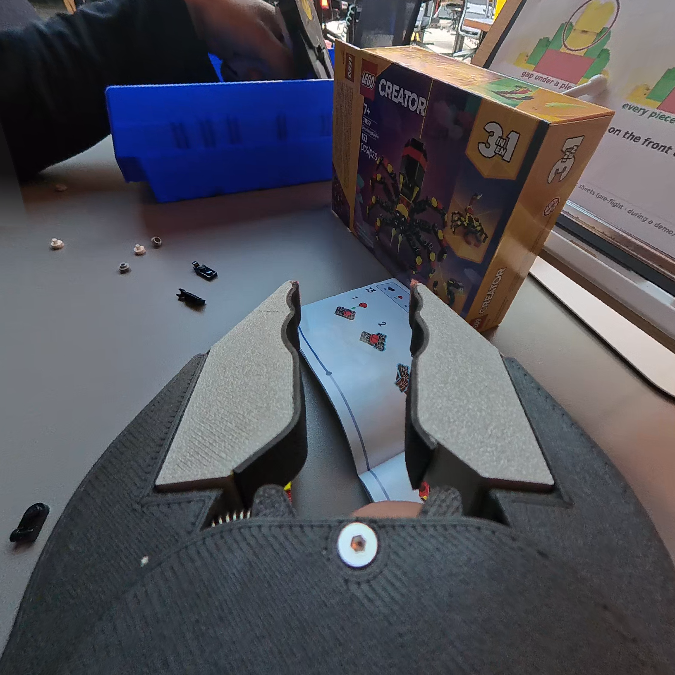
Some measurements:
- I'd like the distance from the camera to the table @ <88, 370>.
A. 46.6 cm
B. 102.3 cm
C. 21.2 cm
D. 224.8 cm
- C.
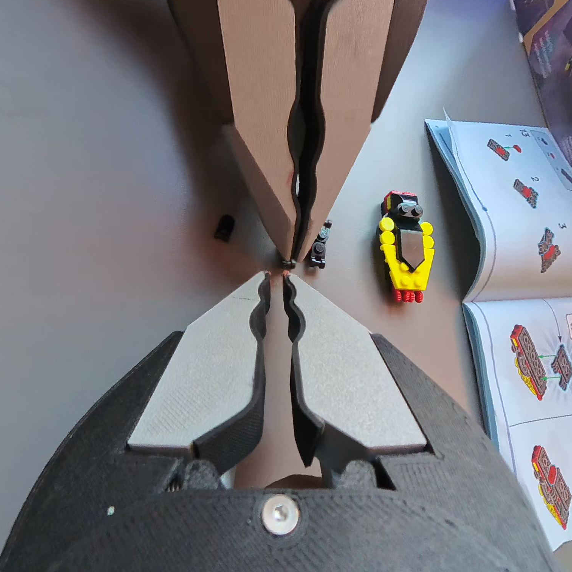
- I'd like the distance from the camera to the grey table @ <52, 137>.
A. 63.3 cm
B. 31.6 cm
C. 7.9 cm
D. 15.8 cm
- D.
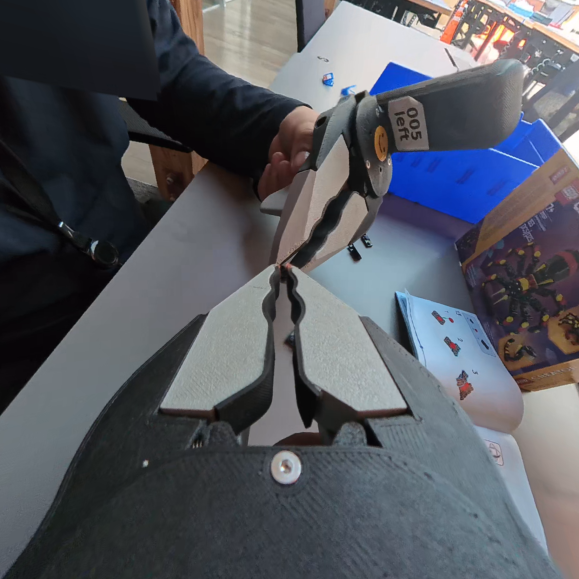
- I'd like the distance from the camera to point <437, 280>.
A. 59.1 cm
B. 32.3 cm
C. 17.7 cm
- B.
